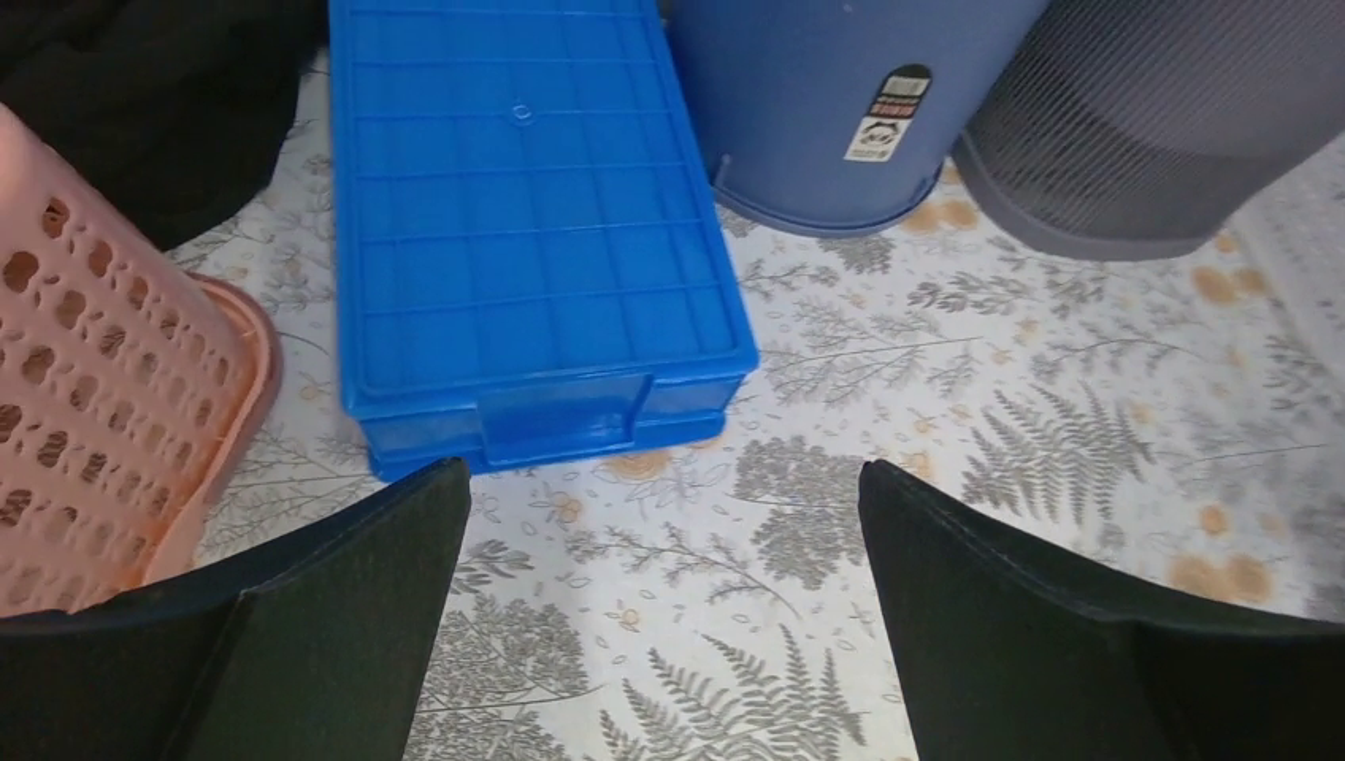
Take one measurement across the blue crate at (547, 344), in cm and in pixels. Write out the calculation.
Real size ≈ 18.5 cm
Edges: (337, 241), (717, 227)
Size in pixels = √((717 − 337)² + (241 − 227)²) = 380 px
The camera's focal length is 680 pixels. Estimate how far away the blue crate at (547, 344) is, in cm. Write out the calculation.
Depth = focal length × real size ÷ size in pixels = 680 × 18.5 ÷ 380 = 33.1 cm
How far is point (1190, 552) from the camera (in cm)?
43.4
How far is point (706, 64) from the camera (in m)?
0.420
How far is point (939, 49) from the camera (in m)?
0.363
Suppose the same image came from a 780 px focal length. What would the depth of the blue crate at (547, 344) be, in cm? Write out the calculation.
Depth = focal length × real size ÷ size in pixels = 780 × 18.5 ÷ 380 = 38.0 cm
